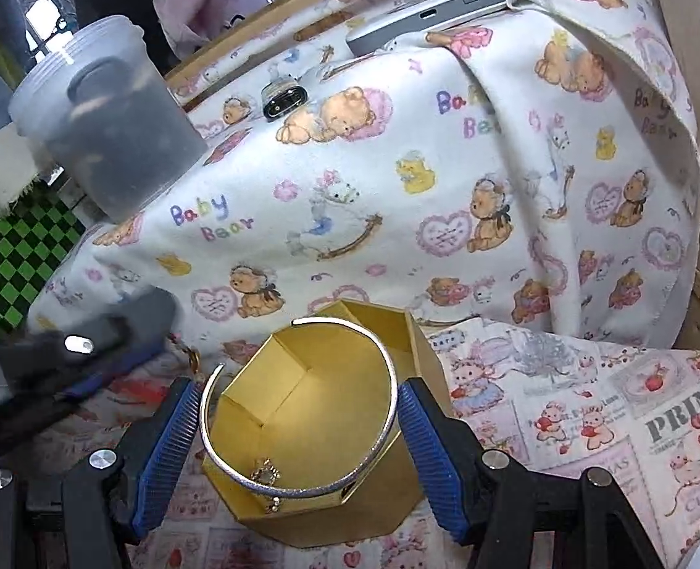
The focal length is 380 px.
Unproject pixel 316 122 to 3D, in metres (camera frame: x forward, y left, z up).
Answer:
(0.146, 0.012, 0.067)

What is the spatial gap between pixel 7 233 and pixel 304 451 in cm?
27.0

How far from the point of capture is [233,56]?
8.69 inches

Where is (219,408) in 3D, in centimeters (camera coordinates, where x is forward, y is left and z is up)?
(19.8, 7.3, -7.1)

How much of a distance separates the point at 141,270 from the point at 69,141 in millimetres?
87

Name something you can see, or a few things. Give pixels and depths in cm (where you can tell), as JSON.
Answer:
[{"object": "silver bangle", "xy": [300, 477]}, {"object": "open gold box", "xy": [331, 524], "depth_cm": 12.7}, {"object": "small gold ring", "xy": [267, 469]}, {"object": "printed cloth", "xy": [423, 215], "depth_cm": 17.1}]

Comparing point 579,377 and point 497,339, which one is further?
point 497,339

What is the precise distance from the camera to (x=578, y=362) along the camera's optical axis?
0.18 m

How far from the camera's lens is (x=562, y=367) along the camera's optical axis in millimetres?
178

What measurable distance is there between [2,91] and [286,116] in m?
0.25

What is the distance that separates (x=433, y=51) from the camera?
0.436ft

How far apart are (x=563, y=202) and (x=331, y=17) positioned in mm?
186

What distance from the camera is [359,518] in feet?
0.41

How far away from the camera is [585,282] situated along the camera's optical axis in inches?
8.05

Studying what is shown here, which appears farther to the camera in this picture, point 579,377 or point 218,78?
point 218,78

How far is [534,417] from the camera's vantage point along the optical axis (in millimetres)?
161

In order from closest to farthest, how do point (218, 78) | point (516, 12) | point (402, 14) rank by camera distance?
1. point (516, 12)
2. point (402, 14)
3. point (218, 78)

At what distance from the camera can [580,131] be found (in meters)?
0.15
